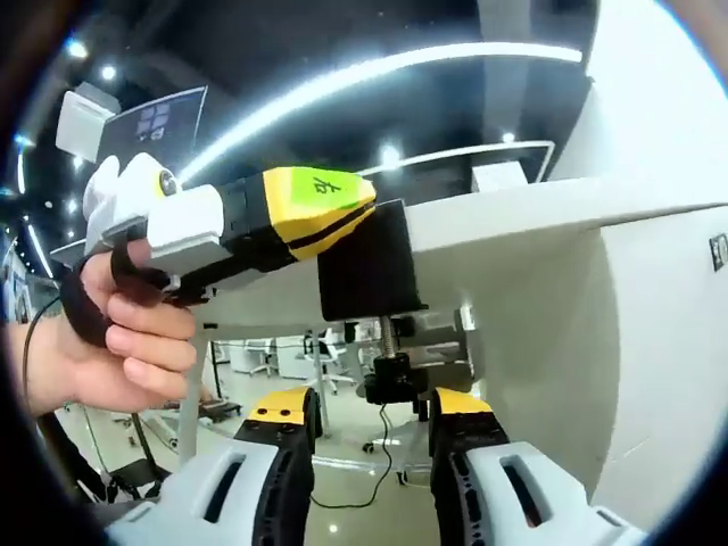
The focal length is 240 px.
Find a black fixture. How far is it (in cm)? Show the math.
Position in the image: (370, 273)
Edge pixels: (325, 319), (419, 298)
Size in the image = √((419 − 325)² + (319 − 298)²) = 96 px
Physical size ≈ 4.8 cm
Distance = focal length × physical size / size in the image = 240 × 4.8 / 96 = 12.0 cm
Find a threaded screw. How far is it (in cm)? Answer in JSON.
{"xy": [390, 339], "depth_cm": 12.3}
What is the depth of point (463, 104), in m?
2.151
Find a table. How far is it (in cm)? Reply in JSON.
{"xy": [535, 216], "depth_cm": 9.6}
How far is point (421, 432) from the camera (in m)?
1.030
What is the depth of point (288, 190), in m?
0.084
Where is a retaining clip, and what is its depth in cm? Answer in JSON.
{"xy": [396, 378], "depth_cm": 11.3}
